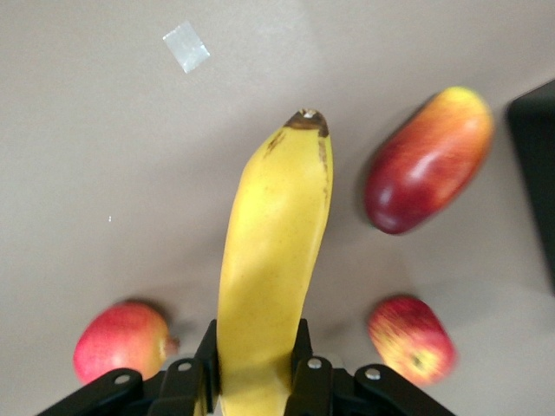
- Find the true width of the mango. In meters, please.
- That'd be about 0.063 metres.
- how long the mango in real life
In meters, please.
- 0.117 metres.
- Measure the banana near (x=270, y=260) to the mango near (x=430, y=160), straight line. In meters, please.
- Looks like 0.165 metres.
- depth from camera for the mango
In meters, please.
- Roughly 0.234 metres.
